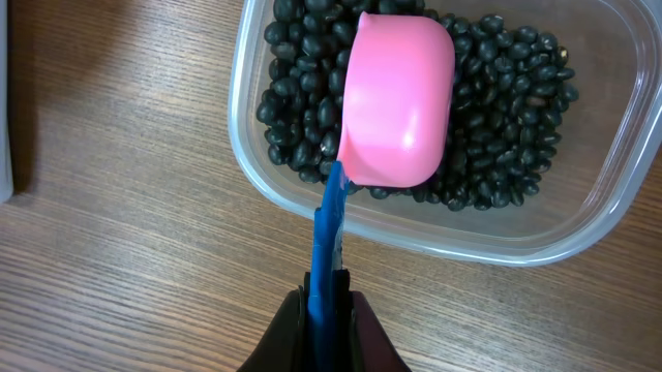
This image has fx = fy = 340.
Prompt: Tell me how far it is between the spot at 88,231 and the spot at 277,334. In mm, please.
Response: Approx. 235 millimeters.

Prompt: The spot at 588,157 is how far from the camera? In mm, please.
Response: Approx. 191 millimeters.

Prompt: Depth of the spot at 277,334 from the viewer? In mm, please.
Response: Approx. 68 millimeters.

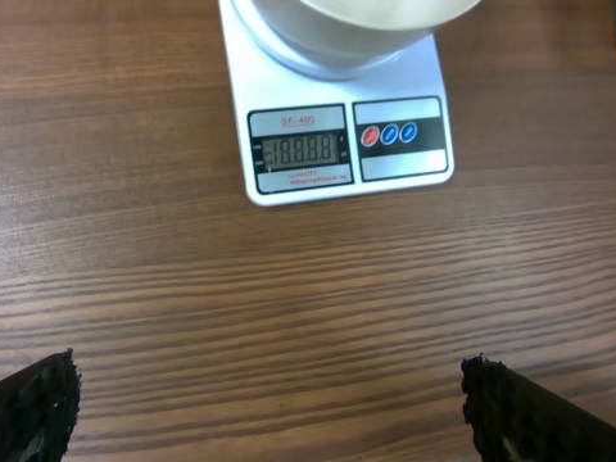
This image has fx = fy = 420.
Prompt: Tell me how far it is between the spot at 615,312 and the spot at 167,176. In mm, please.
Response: Approx. 363 millimeters.

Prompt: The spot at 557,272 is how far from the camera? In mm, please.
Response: Approx. 339 millimeters.

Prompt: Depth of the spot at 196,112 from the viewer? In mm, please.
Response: Approx. 285 millimeters.

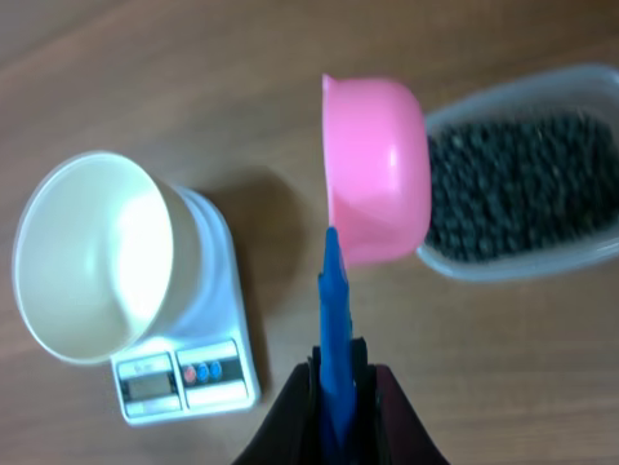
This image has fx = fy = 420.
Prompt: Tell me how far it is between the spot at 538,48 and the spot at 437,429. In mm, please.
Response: Approx. 317 millimeters.

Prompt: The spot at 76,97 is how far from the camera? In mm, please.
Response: Approx. 531 millimeters.

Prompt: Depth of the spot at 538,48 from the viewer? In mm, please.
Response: Approx. 323 millimeters.

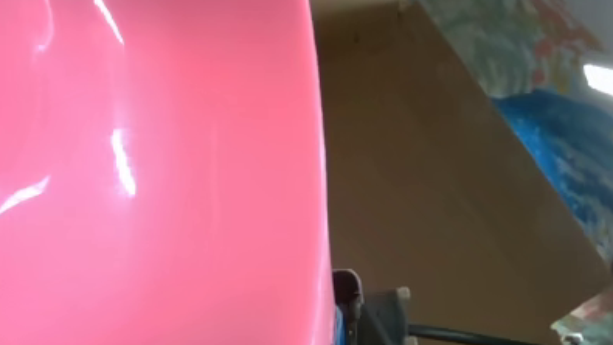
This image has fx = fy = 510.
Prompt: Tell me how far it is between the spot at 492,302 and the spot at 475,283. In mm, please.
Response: Approx. 33 millimeters.

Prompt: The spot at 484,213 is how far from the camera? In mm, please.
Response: Approx. 719 millimeters.

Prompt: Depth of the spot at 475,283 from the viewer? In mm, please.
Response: Approx. 699 millimeters.

